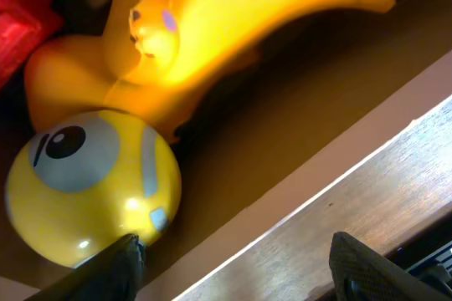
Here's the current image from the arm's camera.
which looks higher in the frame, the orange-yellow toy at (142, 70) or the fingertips The orange-yellow toy at (142, 70).
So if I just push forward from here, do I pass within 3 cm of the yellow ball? No.
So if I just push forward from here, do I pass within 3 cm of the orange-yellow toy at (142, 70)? No.
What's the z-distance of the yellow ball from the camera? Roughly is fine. Approximately 9 cm.
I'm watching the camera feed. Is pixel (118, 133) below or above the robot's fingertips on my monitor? Above.
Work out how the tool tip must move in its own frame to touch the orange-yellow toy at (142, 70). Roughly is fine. Left by 3 cm, then up by 6 cm, then forward by 2 cm.
